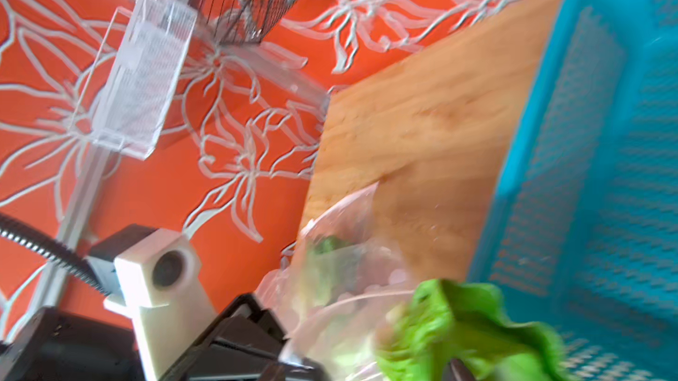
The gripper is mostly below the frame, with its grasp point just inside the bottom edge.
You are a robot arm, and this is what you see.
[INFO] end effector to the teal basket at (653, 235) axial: 173 millimetres
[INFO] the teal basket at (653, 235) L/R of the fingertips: Right
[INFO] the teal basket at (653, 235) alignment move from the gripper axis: Right 252 millimetres, down 63 millimetres
